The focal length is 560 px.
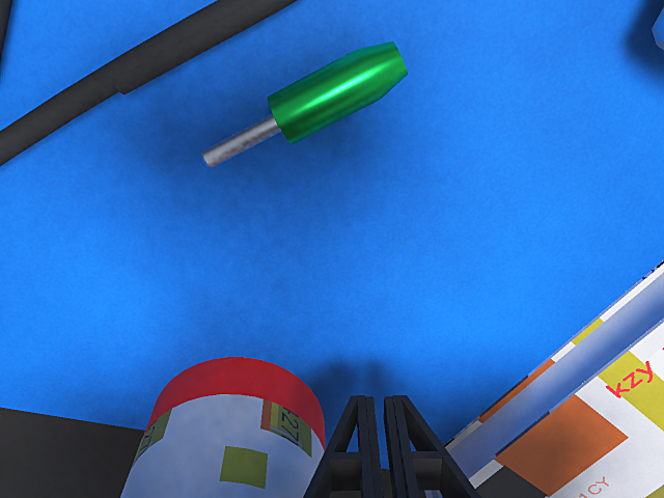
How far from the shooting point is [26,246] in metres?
0.130

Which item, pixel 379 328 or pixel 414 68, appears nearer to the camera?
pixel 414 68

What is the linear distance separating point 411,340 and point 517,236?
0.038 m

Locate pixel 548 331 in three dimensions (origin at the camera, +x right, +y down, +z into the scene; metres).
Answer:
(0.056, 0.022, 0.146)

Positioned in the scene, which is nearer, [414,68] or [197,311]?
[414,68]

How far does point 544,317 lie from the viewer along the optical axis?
14.4cm

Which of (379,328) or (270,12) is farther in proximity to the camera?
(379,328)

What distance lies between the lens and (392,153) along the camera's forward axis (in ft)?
0.408

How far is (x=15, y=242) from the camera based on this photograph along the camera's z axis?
0.424 ft

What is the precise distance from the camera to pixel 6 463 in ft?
0.517

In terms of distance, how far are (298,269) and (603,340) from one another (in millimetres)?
79

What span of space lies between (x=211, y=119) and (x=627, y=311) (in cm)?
11.1

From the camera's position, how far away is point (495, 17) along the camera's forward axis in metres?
0.114

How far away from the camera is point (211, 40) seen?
10.8 cm

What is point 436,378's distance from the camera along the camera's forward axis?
0.151 meters

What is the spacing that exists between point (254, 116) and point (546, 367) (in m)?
0.100

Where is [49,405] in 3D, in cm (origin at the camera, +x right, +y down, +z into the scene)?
(-7.5, 4.2, 14.9)
